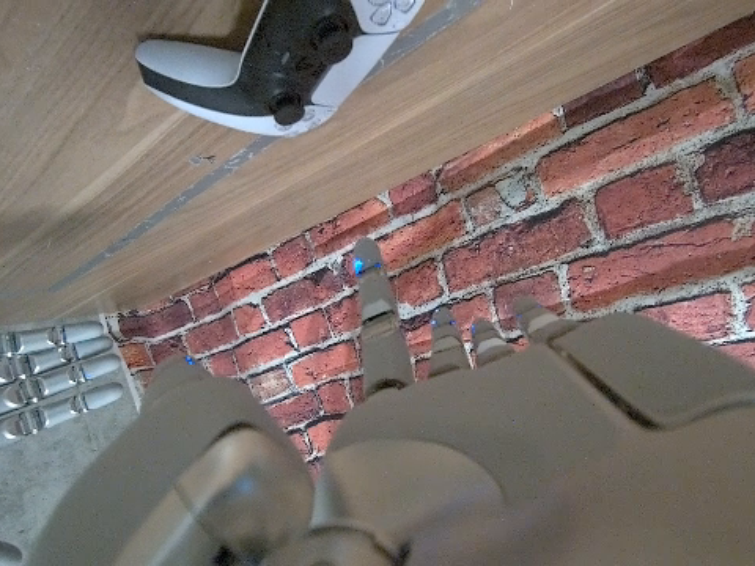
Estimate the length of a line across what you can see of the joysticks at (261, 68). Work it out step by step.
Actual size ≈ 12.7 cm
Edges: (139, 68), (371, 68)
Apparent size = 371 - 139 = 232 px
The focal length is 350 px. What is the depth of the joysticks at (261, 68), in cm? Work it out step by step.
Depth = focal length * actual size / apparent size = 350 * 12.7 / 232 = 19.2 cm
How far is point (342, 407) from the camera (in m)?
0.709
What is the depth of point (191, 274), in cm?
69.1
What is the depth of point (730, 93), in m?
0.367
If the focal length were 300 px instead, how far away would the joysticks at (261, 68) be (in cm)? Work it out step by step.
Depth = focal length * actual size / apparent size = 300 * 12.7 / 232 = 16.4 cm
